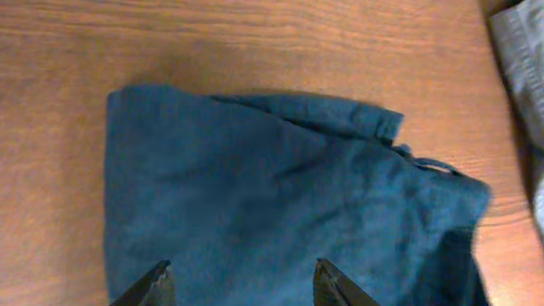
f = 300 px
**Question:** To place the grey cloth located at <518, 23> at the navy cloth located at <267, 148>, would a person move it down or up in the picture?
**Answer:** Down

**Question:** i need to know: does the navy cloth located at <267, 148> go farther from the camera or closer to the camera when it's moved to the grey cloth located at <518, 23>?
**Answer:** Farther

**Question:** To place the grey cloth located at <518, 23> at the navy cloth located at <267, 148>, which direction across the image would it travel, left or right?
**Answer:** Left

